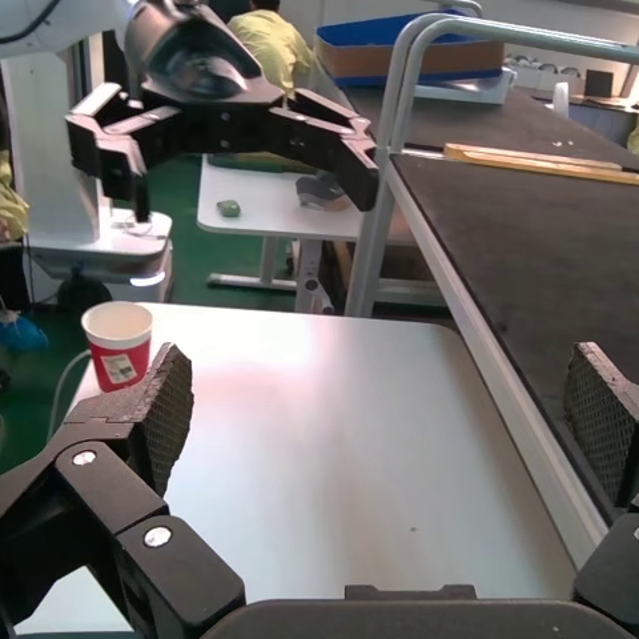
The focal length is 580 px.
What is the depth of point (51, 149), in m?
2.072
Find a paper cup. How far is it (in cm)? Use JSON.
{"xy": [116, 341], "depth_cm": 72.5}
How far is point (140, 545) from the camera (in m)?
0.079
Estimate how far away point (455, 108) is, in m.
1.688
